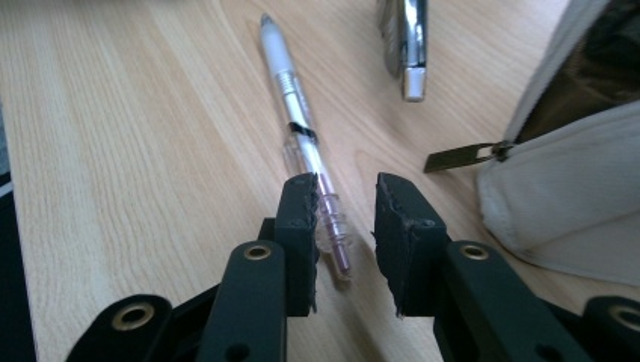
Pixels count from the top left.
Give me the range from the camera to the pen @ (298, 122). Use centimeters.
14.3 centimeters.
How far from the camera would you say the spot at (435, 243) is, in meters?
0.072 meters.
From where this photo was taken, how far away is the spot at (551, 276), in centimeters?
11.4 centimeters.
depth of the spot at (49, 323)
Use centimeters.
10.4 centimeters.
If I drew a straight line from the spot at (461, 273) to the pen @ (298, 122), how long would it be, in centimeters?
9.8 centimeters.
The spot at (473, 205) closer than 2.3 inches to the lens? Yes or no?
No.
